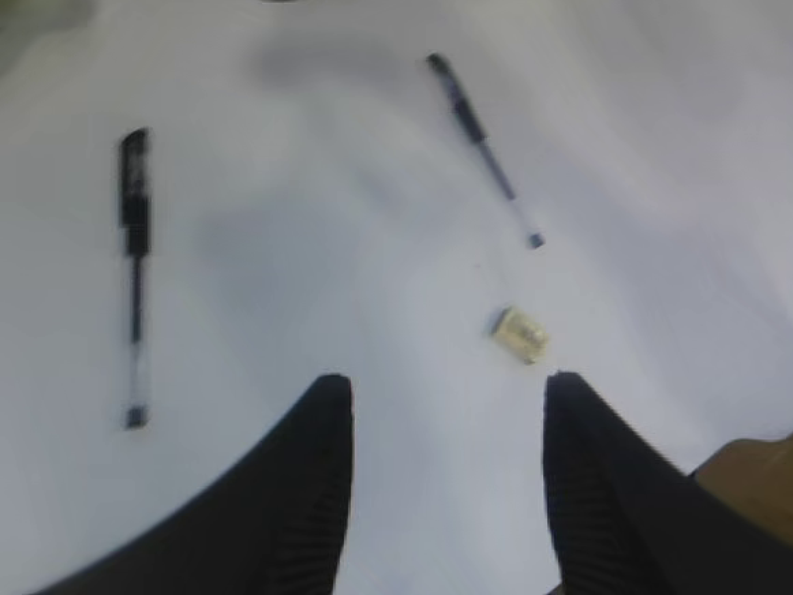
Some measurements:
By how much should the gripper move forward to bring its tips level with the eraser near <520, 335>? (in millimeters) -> approximately 275 millimeters
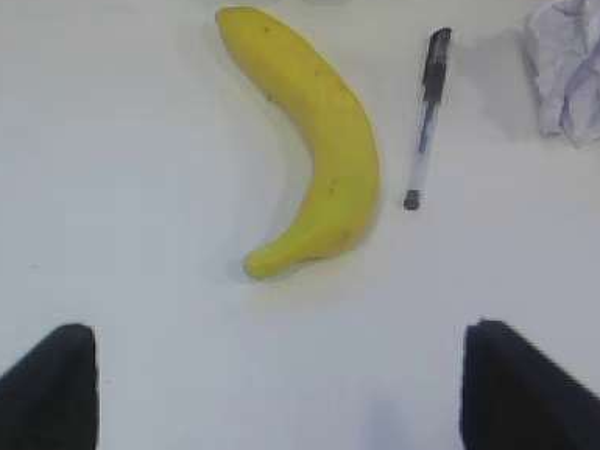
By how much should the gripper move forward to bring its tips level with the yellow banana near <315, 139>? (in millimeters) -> approximately 297 millimeters
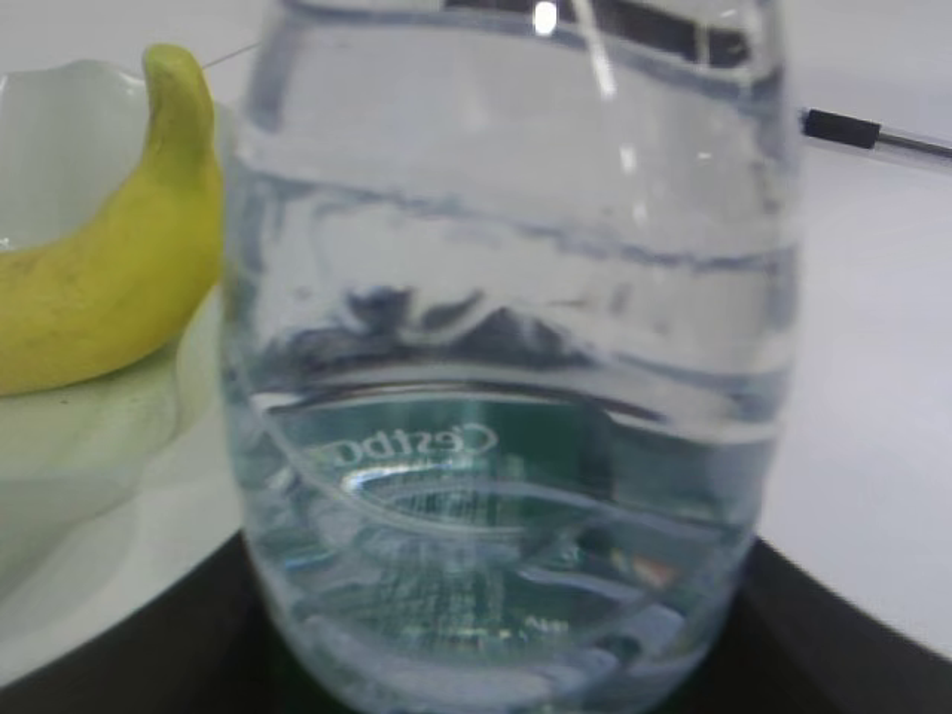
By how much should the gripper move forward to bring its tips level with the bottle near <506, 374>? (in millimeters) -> approximately 85 millimeters
